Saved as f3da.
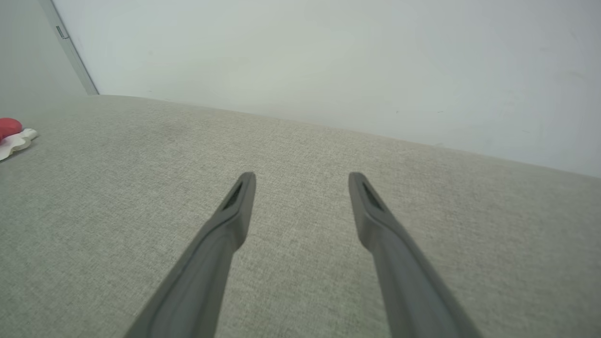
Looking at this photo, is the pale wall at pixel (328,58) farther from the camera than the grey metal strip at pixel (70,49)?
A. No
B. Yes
A.
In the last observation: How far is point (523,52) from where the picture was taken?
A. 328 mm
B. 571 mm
A.
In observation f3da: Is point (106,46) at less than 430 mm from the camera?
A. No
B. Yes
A.
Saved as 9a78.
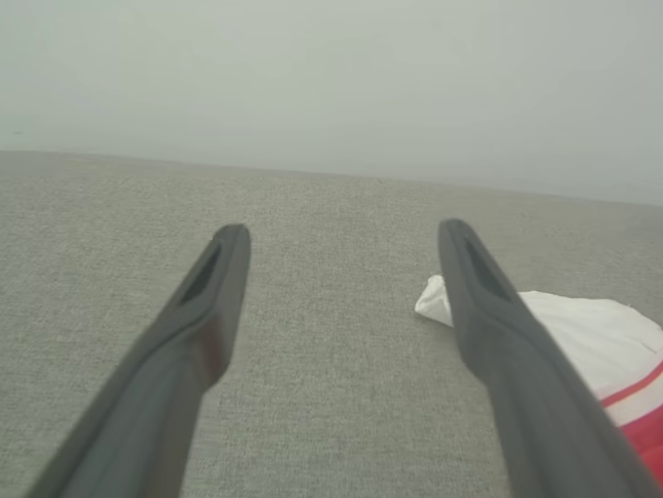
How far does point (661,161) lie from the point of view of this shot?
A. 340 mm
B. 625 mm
B.
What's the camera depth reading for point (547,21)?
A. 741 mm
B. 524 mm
B.
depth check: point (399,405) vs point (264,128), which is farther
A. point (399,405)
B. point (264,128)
B.
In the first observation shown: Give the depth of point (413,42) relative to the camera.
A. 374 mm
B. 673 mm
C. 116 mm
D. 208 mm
A.
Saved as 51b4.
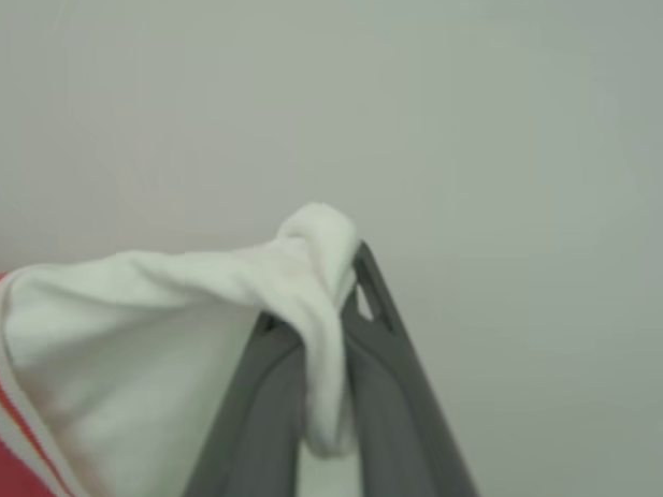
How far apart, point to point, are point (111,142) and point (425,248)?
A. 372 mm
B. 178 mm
B.
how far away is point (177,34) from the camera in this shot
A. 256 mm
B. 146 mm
A.
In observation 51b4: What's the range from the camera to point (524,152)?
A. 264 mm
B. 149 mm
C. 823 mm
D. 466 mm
A.
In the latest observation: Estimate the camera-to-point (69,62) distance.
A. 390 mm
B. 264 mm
B.
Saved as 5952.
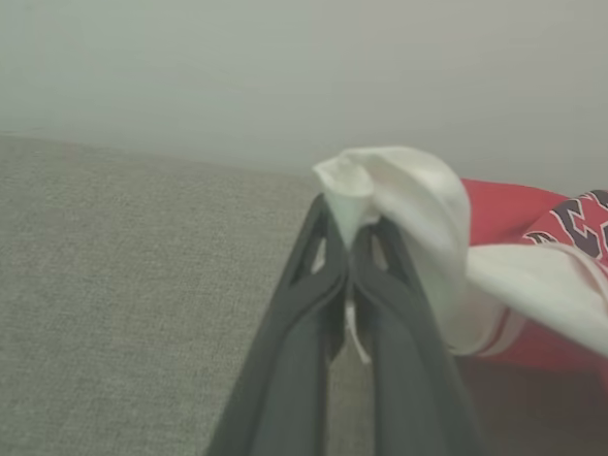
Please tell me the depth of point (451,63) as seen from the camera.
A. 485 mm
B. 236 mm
A.
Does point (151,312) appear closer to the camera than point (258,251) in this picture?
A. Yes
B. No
A.
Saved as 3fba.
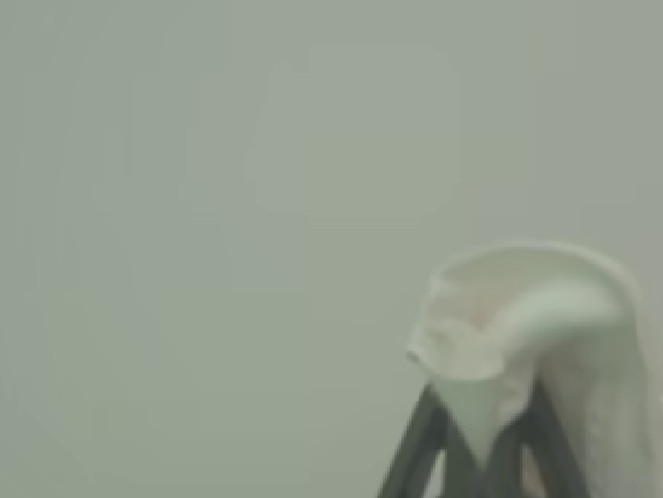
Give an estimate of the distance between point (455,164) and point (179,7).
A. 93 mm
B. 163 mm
A.
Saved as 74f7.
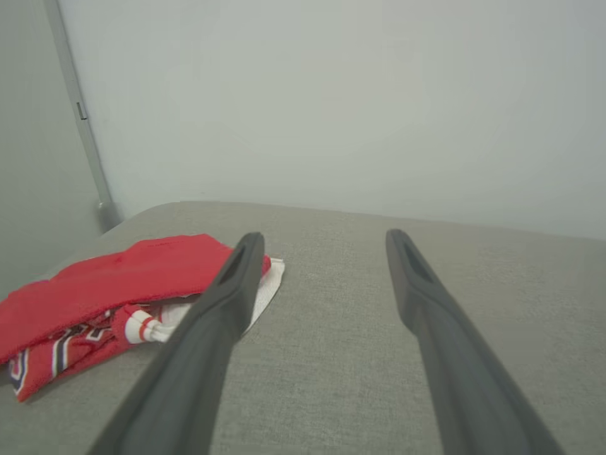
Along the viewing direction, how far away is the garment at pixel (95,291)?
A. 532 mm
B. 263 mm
B.
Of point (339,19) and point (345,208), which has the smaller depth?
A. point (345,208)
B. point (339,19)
B.
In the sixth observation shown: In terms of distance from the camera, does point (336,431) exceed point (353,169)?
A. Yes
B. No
B.
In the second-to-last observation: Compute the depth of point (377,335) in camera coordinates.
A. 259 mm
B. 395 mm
A.
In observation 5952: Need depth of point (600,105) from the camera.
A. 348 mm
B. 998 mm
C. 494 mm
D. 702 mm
C.
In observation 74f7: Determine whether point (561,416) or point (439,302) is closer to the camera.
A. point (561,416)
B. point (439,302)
B.
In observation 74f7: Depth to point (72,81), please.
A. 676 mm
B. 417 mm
A.
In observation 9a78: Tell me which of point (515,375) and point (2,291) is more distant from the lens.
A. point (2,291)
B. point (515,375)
A.
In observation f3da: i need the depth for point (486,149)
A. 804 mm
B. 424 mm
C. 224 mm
B.
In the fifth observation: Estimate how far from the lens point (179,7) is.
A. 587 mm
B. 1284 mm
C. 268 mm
C.
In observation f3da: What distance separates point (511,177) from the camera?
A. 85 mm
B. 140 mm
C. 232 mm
C.
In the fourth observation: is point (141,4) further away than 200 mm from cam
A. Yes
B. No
A.
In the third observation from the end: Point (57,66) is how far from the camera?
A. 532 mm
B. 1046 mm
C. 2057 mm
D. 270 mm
A.
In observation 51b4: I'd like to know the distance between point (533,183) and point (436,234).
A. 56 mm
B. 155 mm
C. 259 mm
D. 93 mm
A.
